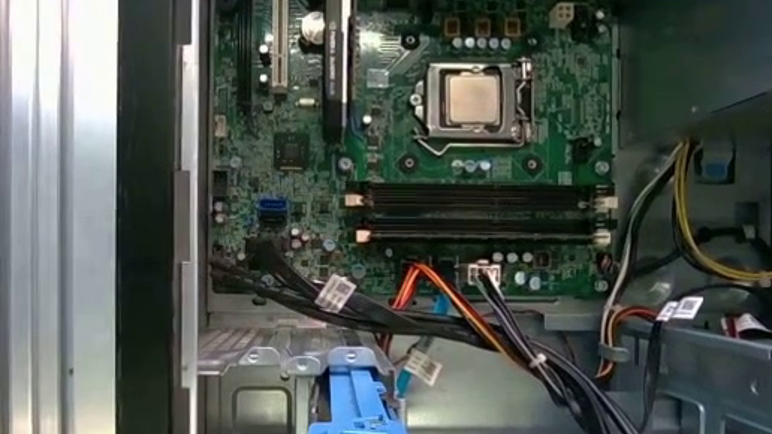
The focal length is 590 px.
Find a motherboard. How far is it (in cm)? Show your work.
Location: (415, 51)
Opposite edges: (212, 94), (613, 101)
Apparent span = sqrt((613 - 212)^2 + (101 - 94)^2) = 401 px
Actual span: about 24.4 cm
Depth = focal length * actual span / apparent span = 590 * 24.4 / 401 = 35.9 cm
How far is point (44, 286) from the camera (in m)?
0.372
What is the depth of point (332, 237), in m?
0.355
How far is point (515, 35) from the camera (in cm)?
35.4
